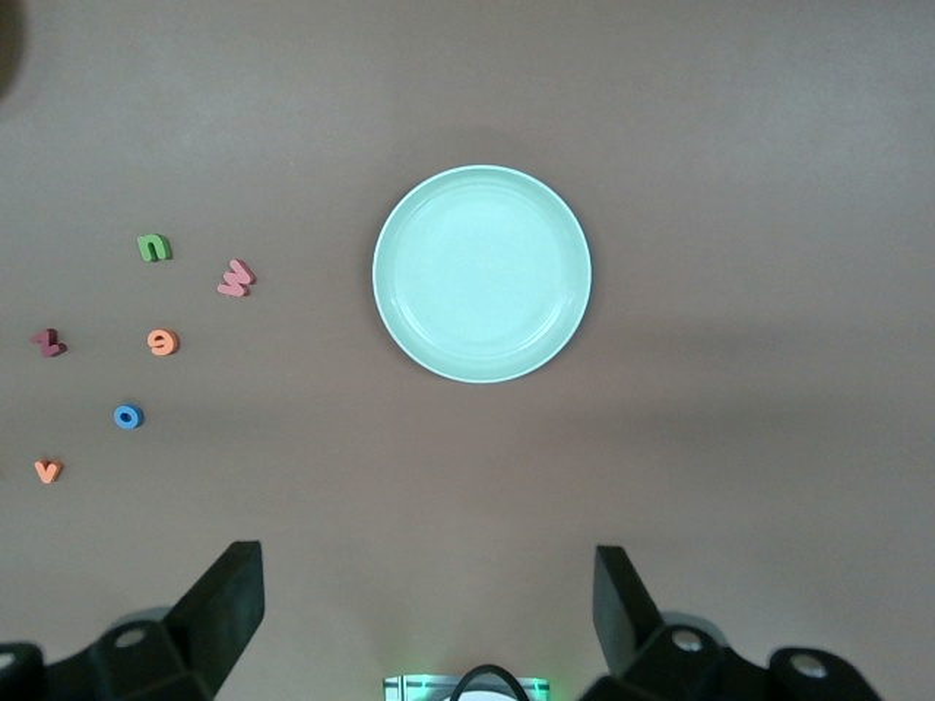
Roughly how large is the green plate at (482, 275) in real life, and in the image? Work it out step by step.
Actual size ~ 20.0 cm
Opposite edges: (482, 165), (482, 383)
Size in the image = 383 - 165 = 218 px
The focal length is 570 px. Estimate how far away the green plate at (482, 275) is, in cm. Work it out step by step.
Depth = focal length * actual size / size in the image = 570 * 20.0 / 218 = 52.3 cm
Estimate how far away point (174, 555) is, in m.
0.63
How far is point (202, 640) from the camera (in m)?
0.12
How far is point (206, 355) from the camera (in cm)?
56.4
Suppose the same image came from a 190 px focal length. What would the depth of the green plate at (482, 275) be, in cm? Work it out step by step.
Depth = focal length * actual size / size in the image = 190 * 20.0 / 218 = 17.4 cm
